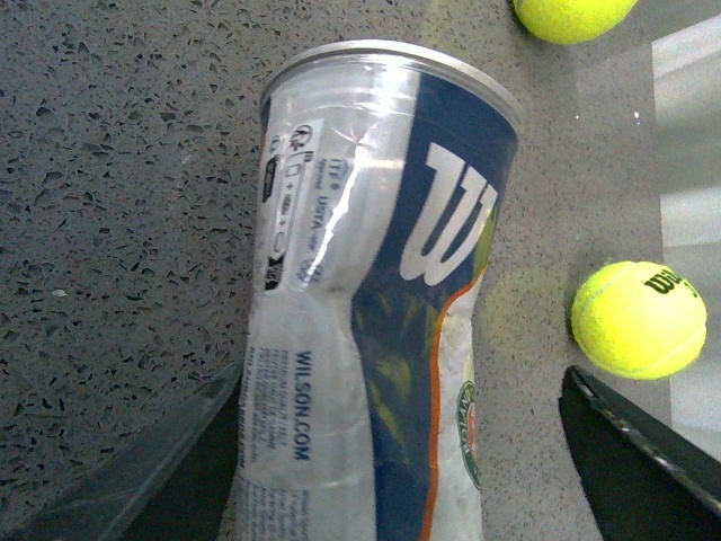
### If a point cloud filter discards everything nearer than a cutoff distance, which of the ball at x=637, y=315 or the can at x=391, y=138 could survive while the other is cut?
the ball

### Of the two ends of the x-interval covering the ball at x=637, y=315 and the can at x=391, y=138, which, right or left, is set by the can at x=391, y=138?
left

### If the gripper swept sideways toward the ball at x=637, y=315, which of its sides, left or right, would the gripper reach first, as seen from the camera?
left

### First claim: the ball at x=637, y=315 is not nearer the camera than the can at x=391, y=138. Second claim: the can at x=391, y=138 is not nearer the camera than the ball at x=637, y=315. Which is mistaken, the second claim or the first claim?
the second claim

